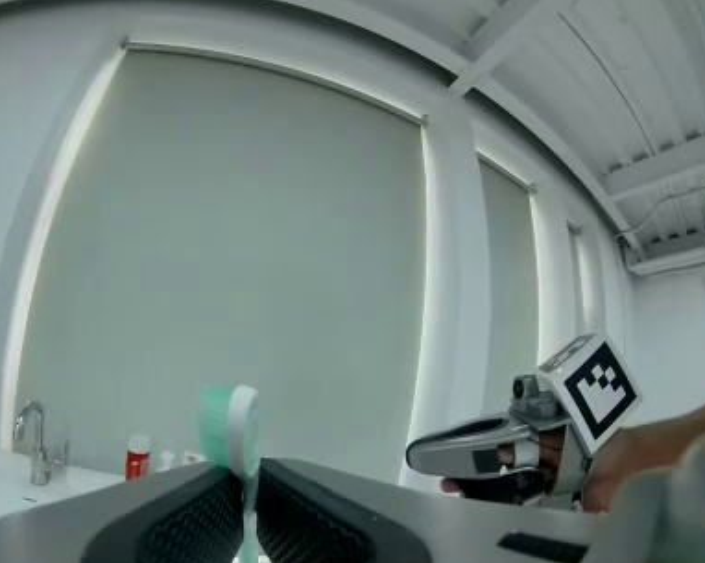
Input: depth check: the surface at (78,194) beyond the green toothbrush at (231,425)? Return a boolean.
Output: true
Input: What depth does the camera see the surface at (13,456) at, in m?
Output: 0.294 m
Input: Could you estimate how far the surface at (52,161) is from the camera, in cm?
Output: 57.0 cm
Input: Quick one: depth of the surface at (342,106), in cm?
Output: 131.7 cm
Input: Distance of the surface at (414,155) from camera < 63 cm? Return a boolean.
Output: false
